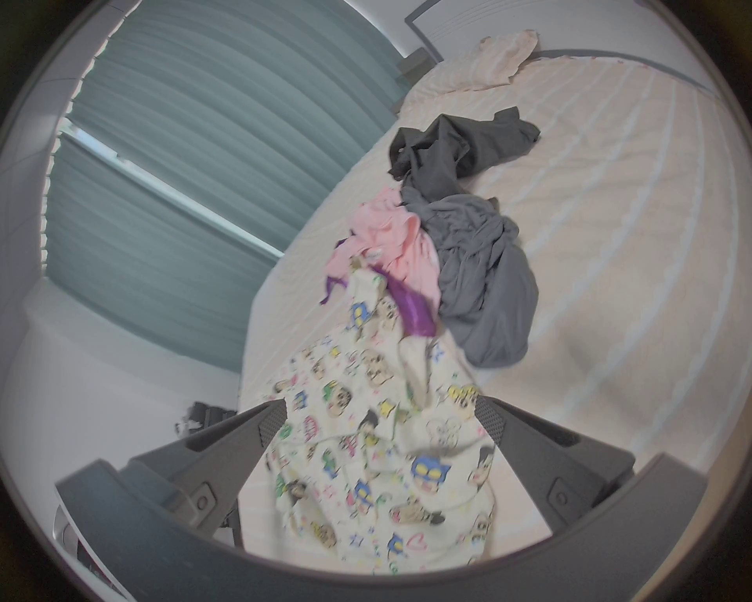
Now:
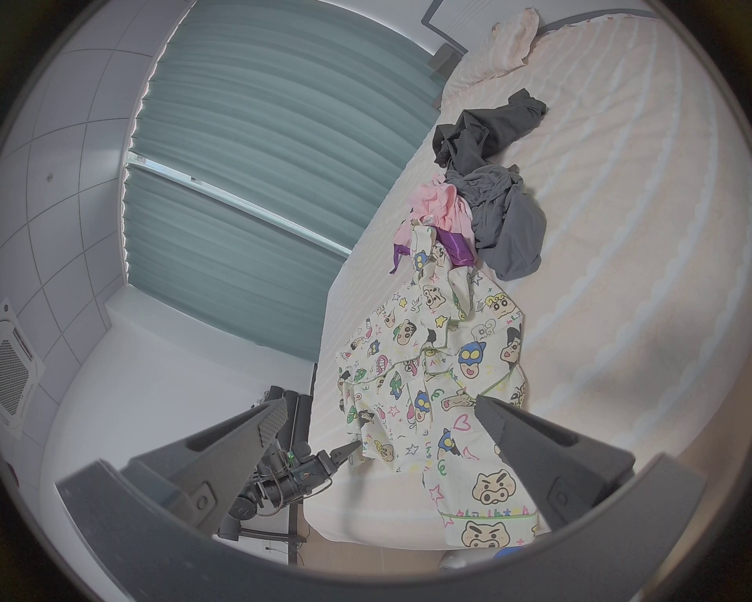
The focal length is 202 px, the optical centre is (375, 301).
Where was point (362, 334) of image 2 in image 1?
[287, 378]
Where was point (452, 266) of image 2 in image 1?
[405, 334]
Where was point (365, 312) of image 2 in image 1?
[290, 346]
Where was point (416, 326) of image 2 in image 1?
[352, 394]
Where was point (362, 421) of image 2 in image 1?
[293, 497]
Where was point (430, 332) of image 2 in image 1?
[371, 412]
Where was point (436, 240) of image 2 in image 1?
[384, 292]
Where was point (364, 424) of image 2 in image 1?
[297, 502]
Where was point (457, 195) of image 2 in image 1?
[419, 230]
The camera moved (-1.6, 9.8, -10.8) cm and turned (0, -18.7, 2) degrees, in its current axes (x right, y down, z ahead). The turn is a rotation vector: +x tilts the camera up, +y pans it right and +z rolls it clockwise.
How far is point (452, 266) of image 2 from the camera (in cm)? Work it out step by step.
Match in image 1: (405, 334)
Lens distortion: small
Corrected for the turn = (405, 334) rotated by (0, 18.7, -2) degrees = (480, 335)
Parallax in y = 335 - 266 = 69 px
Pixels from centre = 335 - 301 = 34 px
Depth = (focal length × move down - pixels from centre × move ahead) / parallax = (202 × 9.8 - 34 × (-10.8)) / 69 = (1979.6 - (-367.2)) / 69 = 2346.8 / 69 = 34.0 cm
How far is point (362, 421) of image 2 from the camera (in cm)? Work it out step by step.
Match in image 1: (293, 497)
Lens distortion: too large to triangulate
Estimated depth ≈ 39.6 cm
